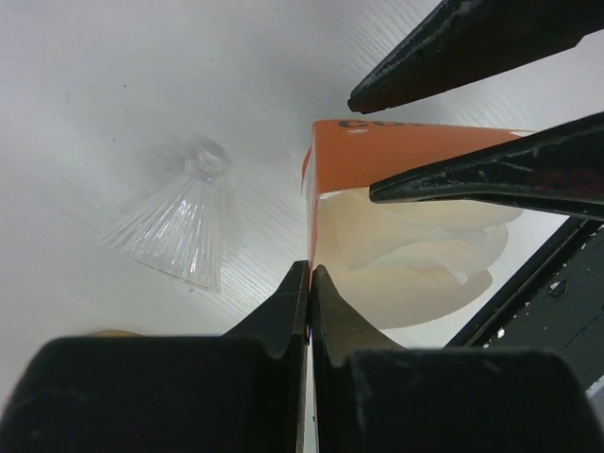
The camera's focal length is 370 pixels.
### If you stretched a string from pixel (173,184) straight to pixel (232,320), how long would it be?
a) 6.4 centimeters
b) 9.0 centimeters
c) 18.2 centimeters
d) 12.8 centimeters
d)

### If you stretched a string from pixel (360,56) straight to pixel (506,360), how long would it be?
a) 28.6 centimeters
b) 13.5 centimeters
a)

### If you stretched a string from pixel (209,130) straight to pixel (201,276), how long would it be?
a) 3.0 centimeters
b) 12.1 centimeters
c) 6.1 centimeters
b)

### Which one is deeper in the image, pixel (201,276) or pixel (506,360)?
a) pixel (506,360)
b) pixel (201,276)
b)

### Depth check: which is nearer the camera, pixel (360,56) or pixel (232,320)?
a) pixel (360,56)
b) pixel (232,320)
a)

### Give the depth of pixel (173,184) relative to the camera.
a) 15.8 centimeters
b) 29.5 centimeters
b)

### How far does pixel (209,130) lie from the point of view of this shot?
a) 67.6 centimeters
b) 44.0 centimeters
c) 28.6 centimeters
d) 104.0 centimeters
c)

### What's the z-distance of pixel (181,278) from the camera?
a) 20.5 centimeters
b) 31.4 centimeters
b)

